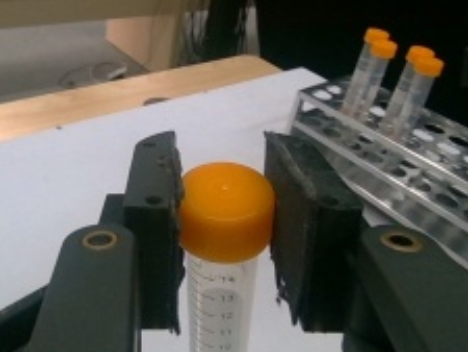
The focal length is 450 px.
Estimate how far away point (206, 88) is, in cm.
62.1
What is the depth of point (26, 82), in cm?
196.0
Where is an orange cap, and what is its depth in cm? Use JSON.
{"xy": [227, 205], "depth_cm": 8.7}
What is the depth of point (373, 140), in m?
0.41
